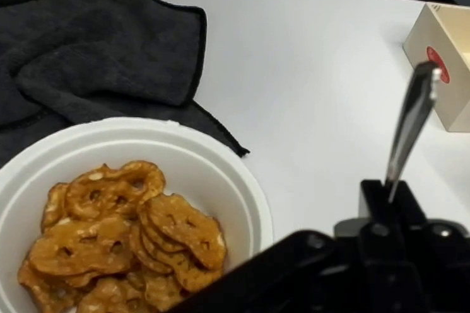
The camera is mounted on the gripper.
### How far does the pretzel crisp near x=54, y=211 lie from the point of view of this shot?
27.0 centimeters

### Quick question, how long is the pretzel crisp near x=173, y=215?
5.7 centimeters

